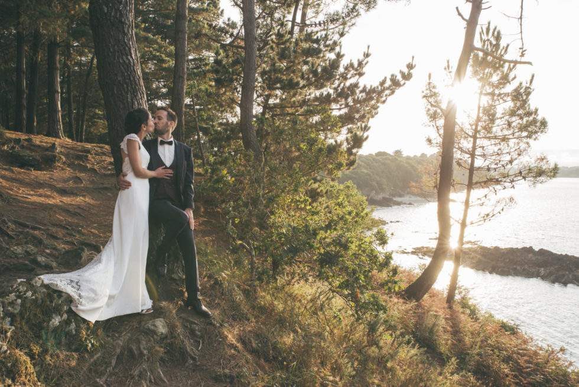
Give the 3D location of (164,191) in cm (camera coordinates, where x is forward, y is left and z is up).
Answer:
(300, 118, 2)

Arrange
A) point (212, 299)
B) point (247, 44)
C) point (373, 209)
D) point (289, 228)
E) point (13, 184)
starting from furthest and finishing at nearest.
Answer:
point (373, 209) → point (247, 44) → point (13, 184) → point (289, 228) → point (212, 299)

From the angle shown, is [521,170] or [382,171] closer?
[521,170]

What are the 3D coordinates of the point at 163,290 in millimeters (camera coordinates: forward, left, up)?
(3287, 1304, -1004)

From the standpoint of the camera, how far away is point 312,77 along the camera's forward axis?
11.3 metres

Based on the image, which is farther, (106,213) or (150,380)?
(106,213)

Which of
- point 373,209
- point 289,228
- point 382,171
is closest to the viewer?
point 289,228

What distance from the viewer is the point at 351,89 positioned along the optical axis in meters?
12.1

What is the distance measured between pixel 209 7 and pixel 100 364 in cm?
1569

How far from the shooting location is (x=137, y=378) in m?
2.38

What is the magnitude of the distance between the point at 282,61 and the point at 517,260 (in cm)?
2163

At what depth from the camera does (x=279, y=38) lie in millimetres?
10156

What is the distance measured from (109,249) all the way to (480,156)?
41.0 feet

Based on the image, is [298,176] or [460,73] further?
[460,73]

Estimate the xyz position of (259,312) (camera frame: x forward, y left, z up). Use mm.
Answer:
(4004, 385, -1507)

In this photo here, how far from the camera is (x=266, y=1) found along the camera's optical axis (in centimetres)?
1188

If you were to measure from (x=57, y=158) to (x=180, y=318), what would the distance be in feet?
21.3

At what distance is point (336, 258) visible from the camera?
13.7 ft

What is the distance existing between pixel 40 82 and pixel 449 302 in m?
23.0

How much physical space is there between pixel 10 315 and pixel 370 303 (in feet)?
11.8

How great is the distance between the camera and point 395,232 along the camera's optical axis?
29141 mm

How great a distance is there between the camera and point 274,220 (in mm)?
4828

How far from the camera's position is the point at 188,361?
8.96 ft
